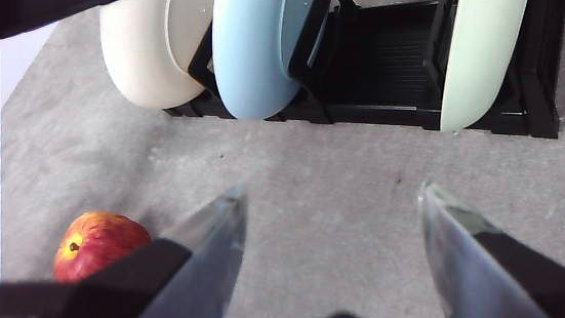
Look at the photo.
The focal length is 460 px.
Would moving the gripper 5.8 in in its pointing direction leave it still before the apple? Reply YES or NO.

YES

In image terms, is the apple left of the end effector? Reply YES or NO.

YES

aim check on the rack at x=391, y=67, tolerance 1.2 in
Reply YES or NO.

NO

up/down in my cam frame to face the apple

Down

